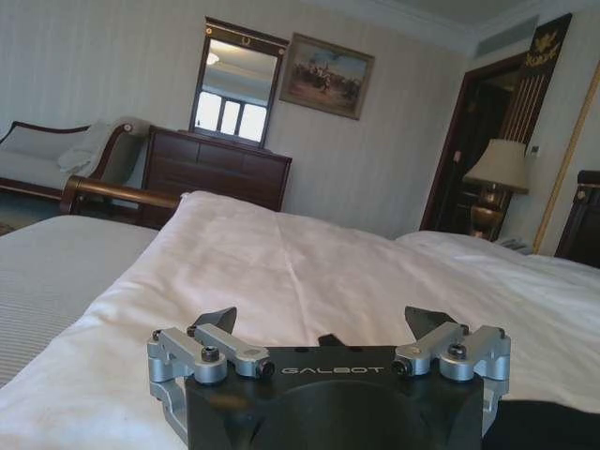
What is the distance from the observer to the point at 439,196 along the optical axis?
3.772m

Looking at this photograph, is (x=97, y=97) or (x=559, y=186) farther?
(x=97, y=97)

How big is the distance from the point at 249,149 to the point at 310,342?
272.3 centimetres

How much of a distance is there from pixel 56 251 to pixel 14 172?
6.741ft

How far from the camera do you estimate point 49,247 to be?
3.545 ft

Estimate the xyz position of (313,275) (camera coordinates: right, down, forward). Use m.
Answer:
(0.024, 0.095, 0.785)

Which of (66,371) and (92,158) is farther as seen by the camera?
(92,158)

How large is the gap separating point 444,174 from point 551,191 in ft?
4.592

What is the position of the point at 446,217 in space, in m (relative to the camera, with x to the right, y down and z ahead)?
(1.474, -0.125, 3.767)

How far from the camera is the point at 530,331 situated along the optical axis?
0.803 m

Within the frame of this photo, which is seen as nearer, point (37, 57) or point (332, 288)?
point (332, 288)

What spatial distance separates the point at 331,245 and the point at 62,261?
768mm

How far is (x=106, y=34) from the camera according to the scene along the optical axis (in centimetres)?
312.9

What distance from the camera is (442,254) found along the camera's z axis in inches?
60.74

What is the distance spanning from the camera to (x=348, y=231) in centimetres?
160.3

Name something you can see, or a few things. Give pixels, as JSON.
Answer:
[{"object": "black cloth", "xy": [548, 427]}]

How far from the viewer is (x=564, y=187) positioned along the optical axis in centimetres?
230.2

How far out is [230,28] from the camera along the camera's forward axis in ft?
10.510
